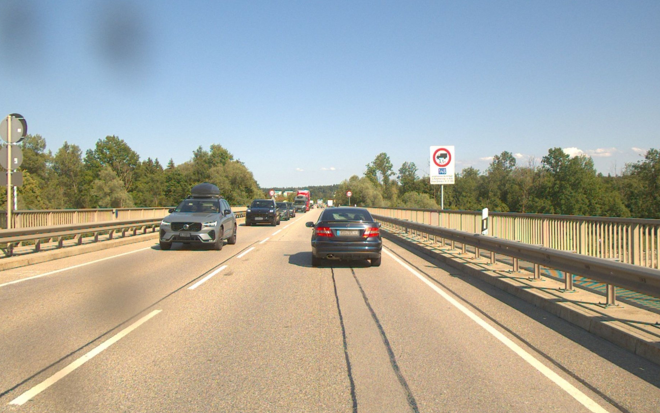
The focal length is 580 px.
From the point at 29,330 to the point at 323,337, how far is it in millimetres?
3604

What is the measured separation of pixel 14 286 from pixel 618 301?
10.0 m

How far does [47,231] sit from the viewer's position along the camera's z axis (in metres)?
14.9

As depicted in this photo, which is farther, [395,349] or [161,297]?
[161,297]

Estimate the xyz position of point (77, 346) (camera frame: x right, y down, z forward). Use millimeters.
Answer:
(-2711, 1429, 6303)

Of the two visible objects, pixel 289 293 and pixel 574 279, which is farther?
pixel 289 293

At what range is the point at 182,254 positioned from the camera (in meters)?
17.7

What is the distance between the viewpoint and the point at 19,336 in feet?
21.9

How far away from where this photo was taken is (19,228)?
16.5m

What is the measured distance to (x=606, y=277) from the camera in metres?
7.25

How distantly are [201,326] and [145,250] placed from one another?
12.2 meters

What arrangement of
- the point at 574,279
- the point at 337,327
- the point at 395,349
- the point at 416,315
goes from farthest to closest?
1. the point at 574,279
2. the point at 416,315
3. the point at 337,327
4. the point at 395,349

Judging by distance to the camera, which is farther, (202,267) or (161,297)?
(202,267)

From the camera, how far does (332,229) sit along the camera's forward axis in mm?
13004

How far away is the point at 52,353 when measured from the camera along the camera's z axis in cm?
595

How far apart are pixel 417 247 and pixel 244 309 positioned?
12003mm

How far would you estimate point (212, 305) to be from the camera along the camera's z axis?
8.79m

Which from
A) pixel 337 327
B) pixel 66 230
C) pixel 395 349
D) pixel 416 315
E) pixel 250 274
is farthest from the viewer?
pixel 66 230

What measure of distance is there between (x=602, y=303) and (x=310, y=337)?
13.5ft

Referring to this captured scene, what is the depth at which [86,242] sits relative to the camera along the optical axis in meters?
19.5

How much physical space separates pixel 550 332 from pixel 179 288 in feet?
21.1

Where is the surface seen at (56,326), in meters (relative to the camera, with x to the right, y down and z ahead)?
(-3.40, 1.42, 7.30)

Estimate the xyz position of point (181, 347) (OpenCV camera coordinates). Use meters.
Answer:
(-1.59, 1.44, 6.31)
